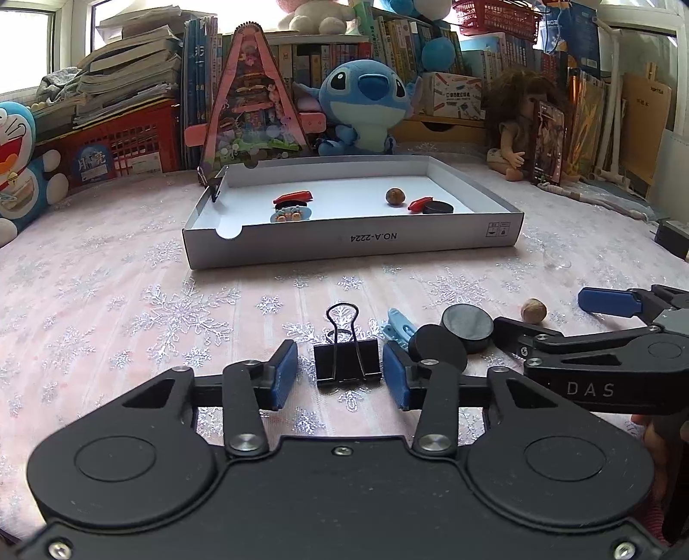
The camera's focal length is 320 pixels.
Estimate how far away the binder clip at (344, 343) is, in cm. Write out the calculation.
Physical size ≈ 3.2 cm
Edges: (313, 347), (376, 340)
Size in pixels = √((376 - 313)² + (347 - 340)²) = 63 px
Distance from the camera = focal length · physical size / size in pixels = 320 · 3.2 / 63 = 16.3 cm
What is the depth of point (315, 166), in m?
0.430
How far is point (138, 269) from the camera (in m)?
0.237
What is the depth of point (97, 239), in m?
0.287
